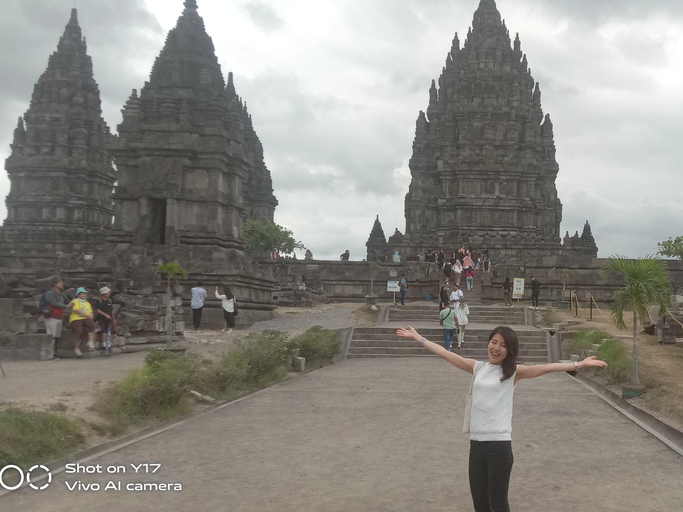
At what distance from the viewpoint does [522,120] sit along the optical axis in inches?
1976

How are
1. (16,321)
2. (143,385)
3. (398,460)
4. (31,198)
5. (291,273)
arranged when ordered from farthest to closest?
(31,198), (291,273), (16,321), (143,385), (398,460)

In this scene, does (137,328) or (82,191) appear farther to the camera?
(82,191)

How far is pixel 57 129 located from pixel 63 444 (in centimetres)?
3889

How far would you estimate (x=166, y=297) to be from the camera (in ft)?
62.3

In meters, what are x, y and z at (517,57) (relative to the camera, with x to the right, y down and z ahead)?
(12.07, -13.61, 51.85)

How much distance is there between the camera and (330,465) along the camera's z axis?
682 cm

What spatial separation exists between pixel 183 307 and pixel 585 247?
169ft

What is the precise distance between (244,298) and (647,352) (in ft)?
39.7

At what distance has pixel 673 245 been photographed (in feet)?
154

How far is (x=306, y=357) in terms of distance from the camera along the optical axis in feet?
49.4

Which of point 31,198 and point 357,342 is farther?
point 31,198

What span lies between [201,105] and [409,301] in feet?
37.4

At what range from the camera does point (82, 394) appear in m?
9.01

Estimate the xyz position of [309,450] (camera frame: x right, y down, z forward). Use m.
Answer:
(-0.32, 1.92, 7.46)

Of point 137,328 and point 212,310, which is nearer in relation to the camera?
point 137,328

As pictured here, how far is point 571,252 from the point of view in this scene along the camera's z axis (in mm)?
47086

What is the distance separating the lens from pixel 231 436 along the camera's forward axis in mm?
8095

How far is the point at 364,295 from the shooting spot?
33100 mm

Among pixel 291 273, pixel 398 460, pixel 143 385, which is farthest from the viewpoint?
pixel 291 273

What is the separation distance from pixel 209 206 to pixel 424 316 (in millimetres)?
7826

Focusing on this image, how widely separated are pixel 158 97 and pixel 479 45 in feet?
103

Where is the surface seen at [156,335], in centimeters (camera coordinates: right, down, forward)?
(-415, 178, 1691)
